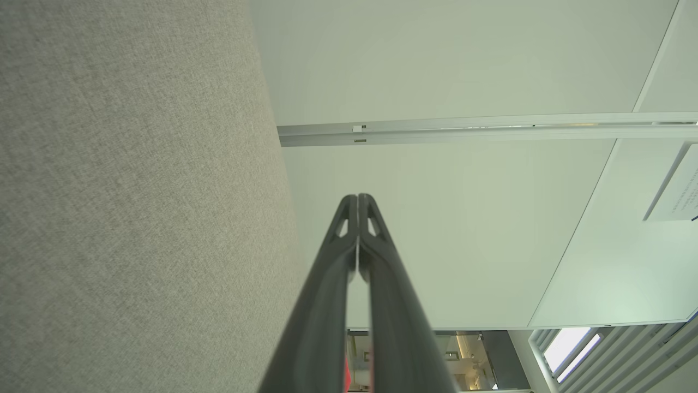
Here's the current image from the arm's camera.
Operator: Not the pixel distance, the real one: how far is the spot at pixel column 66, row 273 from the spot at pixel column 393, row 191?
Robot: 802 mm.
Operator: What depth does the camera see the spot at pixel column 393, row 191 at?
Robot: 873 mm.
Operator: What distance is the spot at pixel column 200, row 237 from the camera at?
Robot: 219 mm.
